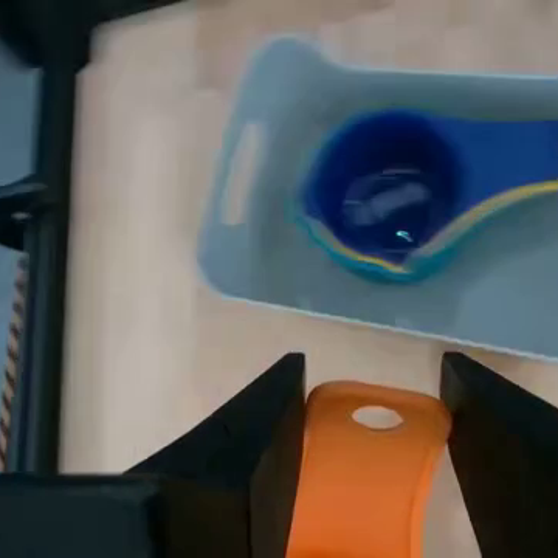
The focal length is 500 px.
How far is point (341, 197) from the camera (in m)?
0.267
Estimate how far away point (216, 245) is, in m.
0.248
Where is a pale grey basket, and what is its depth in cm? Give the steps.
Pixel: (554, 289)
Edge pixels: (427, 334), (464, 75)
Size in pixels = √((464 - 427)² + (334 - 75)²) = 262 px
Physical size ≈ 13.5 cm
Distance = focal length × physical size / size in pixels = 500 × 13.5 / 262 = 25.8 cm
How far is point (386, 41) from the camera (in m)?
0.326
